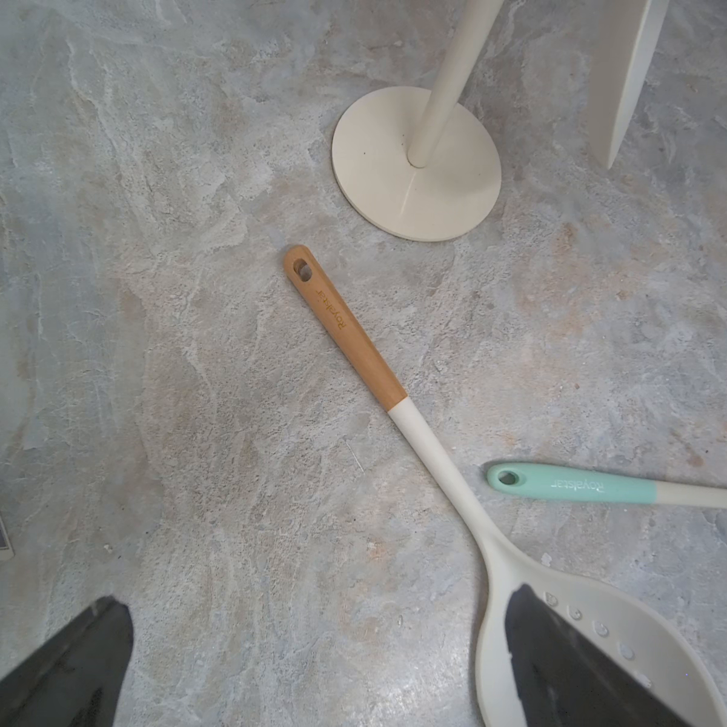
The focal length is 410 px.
**pointing line of jaws within 1.4 centimetres of the wooden handle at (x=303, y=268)**
nope

**Is the separation between the wood-handled cream slotted spoon at (x=626, y=629) and the tool tip below 60 centimetres?**
yep

**If the hand keeps moving straight where it points, how far until the fingertips are level with the wooden handle?**
22.0 centimetres

